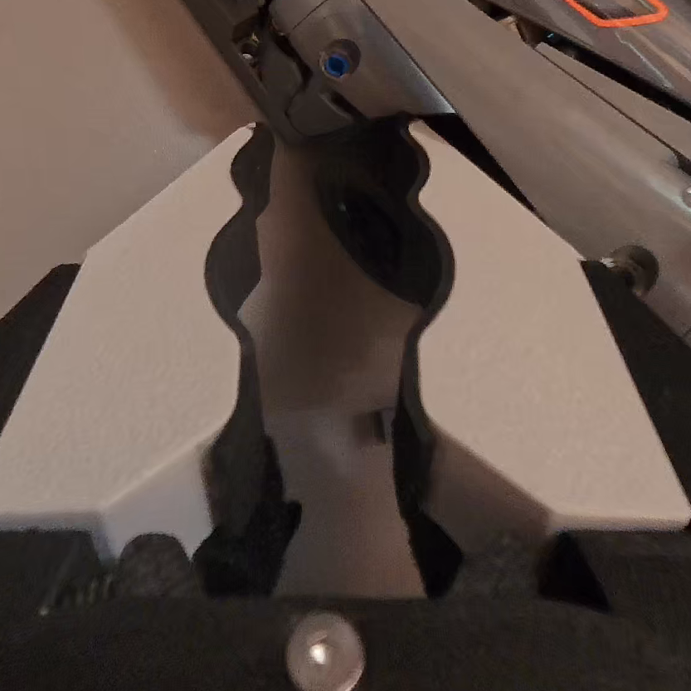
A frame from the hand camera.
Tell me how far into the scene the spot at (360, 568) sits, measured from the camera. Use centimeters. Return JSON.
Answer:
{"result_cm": 18.3}
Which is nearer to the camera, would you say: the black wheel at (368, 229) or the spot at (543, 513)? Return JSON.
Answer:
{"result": "spot at (543, 513)"}
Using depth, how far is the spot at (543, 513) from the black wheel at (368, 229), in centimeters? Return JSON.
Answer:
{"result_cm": 10.1}
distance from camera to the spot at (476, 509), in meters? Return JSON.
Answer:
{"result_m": 0.076}
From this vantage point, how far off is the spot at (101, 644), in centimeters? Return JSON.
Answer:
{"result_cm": 5.6}
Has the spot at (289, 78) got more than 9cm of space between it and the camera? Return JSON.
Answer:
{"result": true}
